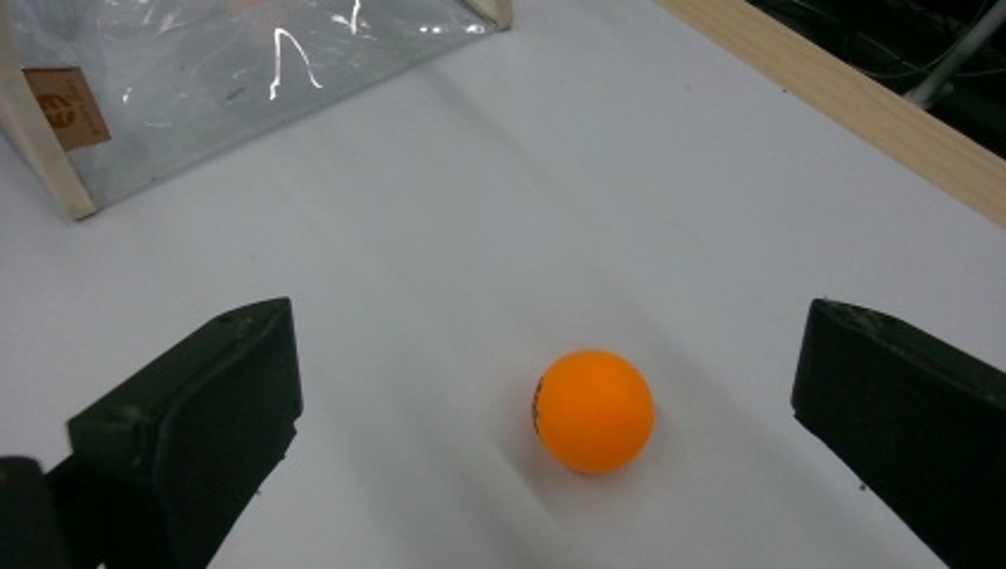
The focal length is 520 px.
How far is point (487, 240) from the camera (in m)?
0.23
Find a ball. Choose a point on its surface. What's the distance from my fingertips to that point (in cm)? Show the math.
Where the fingertips would meet: pixel (542, 314), depth ≈ 11.2 cm
Ball: pixel (594, 411), depth ≈ 15.6 cm
Ahead = object depth - fingertip depth = 15.6 - 11.2 = 4.4 cm
Right of the fingertips ≈ 1.9 cm
Down from the fingertips ≈ 3.2 cm
Straight-line distance = sqrt(ahead^2 + right^2 + down^2) = sqrt(4.4^2 + 1.9^2 + 3.2^2) = 5.8 cm
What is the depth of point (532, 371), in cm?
20.0
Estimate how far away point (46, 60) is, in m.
0.19
